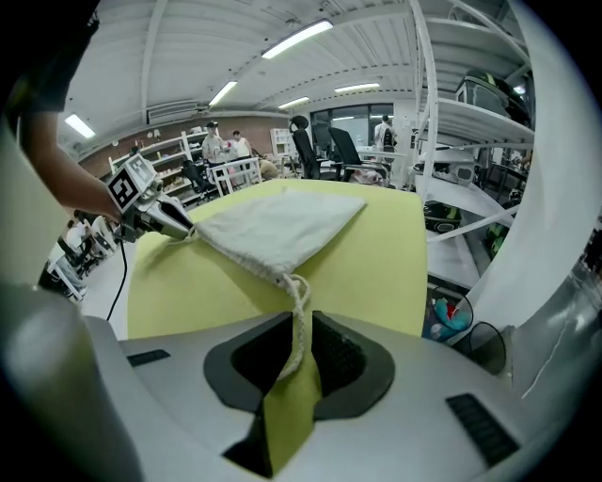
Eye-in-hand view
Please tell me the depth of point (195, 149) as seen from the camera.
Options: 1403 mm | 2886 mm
2886 mm
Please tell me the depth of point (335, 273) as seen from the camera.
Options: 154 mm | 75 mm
154 mm
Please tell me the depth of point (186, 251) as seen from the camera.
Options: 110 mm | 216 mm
216 mm
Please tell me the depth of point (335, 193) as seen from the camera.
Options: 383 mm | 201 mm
383 mm
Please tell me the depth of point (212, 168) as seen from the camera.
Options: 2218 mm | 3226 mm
2218 mm
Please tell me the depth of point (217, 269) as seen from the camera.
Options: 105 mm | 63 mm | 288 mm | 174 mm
174 mm
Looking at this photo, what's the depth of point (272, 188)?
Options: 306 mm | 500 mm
500 mm
